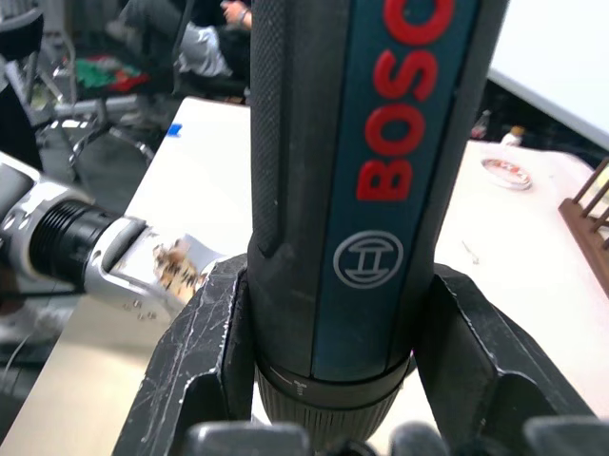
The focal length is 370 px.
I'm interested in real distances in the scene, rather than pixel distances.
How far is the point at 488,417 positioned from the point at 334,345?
28 mm

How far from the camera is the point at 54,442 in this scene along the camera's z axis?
222 mm

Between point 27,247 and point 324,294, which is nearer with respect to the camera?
point 324,294

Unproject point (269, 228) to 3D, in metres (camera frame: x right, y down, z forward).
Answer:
(-0.007, 0.000, 0.062)

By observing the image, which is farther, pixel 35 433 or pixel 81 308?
pixel 81 308

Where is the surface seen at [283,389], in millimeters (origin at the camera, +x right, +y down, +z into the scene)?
(-6, 35, 80)

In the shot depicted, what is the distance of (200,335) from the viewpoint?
6.1 centimetres

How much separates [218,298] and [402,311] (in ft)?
0.114

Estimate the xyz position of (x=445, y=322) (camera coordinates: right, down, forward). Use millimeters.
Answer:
(26, 18, 70)

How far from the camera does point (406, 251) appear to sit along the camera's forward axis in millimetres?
62

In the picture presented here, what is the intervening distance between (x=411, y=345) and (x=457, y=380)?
0.051 ft

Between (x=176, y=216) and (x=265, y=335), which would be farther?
(x=176, y=216)

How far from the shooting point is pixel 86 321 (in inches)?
11.35

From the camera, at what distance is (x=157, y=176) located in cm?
46.2

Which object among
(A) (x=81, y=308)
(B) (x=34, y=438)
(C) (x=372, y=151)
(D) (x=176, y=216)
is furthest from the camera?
(D) (x=176, y=216)

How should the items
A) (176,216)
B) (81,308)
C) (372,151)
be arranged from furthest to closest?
1. (176,216)
2. (81,308)
3. (372,151)

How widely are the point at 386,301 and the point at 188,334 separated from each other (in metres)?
0.035

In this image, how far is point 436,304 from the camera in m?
0.075

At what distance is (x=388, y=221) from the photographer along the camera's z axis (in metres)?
0.058

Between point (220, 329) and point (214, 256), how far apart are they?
202 millimetres

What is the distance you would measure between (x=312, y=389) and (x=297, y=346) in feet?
0.042

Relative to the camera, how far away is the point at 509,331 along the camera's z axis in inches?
2.47

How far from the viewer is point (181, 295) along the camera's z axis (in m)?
0.231
